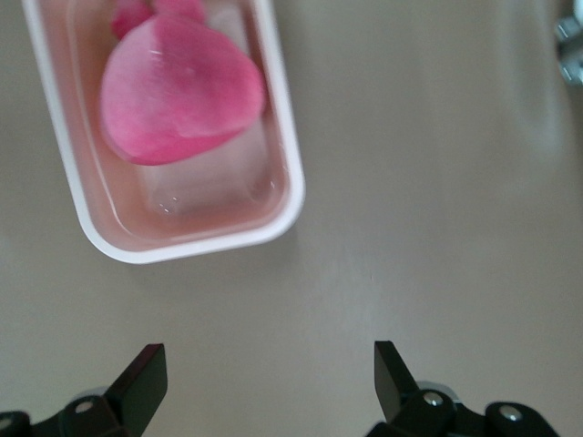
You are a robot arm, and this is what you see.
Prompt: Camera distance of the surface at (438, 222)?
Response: 515 mm

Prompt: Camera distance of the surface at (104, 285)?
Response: 510 mm

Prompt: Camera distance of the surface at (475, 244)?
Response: 519 mm

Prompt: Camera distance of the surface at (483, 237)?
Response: 519 mm

